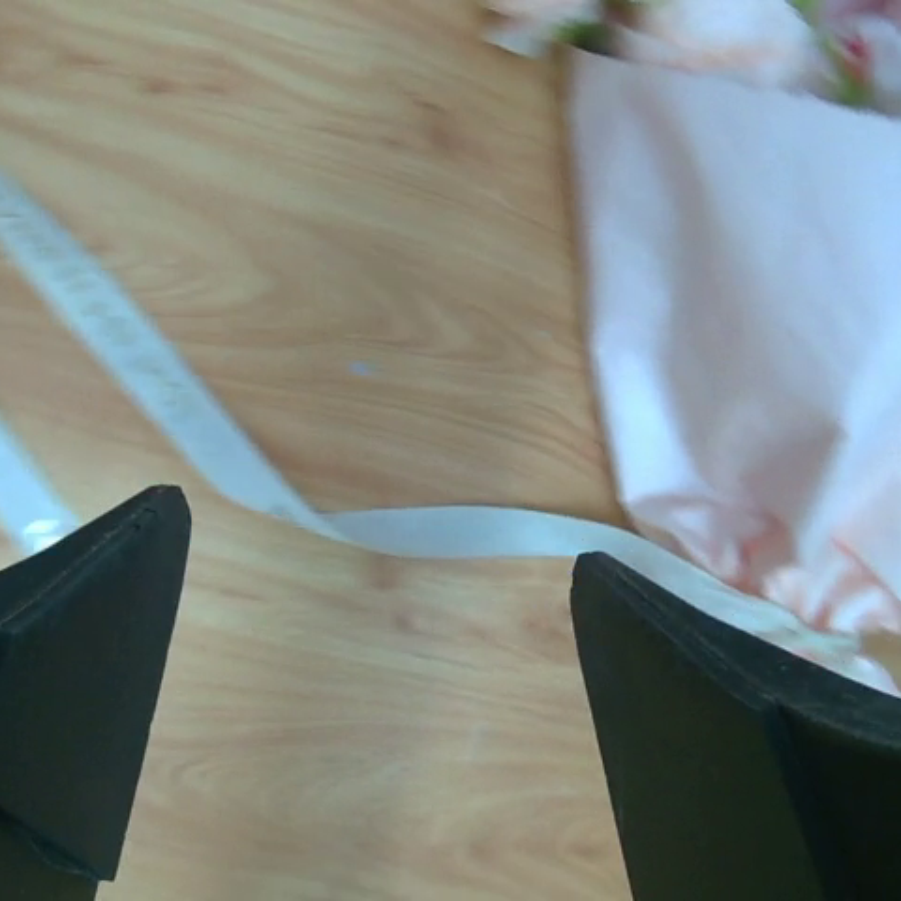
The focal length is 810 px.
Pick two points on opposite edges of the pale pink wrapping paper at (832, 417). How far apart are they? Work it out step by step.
Real span ≈ 18.9 cm
Edges: (797, 610), (888, 121)
Span in the image = √((888 - 797)² + (610 - 121)²) = 497 px
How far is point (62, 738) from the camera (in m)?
0.098
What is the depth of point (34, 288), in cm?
31.3
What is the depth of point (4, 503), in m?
0.318
